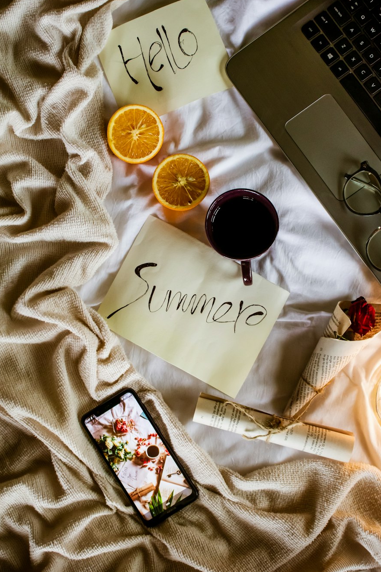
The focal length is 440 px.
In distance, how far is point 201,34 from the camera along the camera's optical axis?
76 centimetres

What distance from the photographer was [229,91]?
766 mm

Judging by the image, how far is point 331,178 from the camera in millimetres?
715

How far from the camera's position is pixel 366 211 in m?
0.71

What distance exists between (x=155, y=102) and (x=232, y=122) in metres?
0.14

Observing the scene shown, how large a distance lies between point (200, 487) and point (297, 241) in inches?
18.3

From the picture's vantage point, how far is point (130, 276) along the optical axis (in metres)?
0.78

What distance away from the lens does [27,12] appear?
72 cm

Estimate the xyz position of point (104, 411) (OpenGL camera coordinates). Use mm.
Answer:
(-149, -216, -763)

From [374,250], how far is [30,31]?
688 mm

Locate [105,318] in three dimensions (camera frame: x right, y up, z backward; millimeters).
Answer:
(-152, -58, -782)

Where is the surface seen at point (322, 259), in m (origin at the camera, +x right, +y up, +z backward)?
(0.24, 0.05, -0.78)

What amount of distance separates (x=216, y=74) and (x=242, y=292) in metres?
0.39

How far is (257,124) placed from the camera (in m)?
0.76

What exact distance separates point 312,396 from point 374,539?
0.26 meters

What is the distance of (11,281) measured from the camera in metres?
0.76

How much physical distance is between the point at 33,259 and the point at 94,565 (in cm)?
54

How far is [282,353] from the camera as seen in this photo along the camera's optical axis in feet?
2.58
